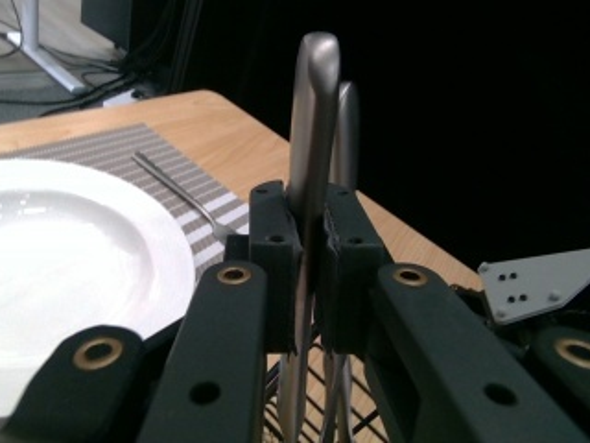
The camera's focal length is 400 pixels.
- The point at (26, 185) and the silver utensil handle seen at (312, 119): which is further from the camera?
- Of the point at (26, 185) and the silver utensil handle seen at (312, 119), the more distant from the viewpoint is the point at (26, 185).
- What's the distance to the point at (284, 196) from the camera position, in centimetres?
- From where the picture was taken, the point at (284, 196) is about 10.1 centimetres away.
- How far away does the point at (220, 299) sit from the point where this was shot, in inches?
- Along the camera's viewing axis, the point at (220, 299) is 2.6 inches out.
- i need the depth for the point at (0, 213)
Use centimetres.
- From the lens, the point at (0, 213) is about 28.8 centimetres away.
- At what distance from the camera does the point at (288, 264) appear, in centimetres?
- From the lens, the point at (288, 264) is about 8.1 centimetres away.
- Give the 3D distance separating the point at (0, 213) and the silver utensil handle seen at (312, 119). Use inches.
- In the real scene, the point at (0, 213) and the silver utensil handle seen at (312, 119) are separated by 12.0 inches, point to point.
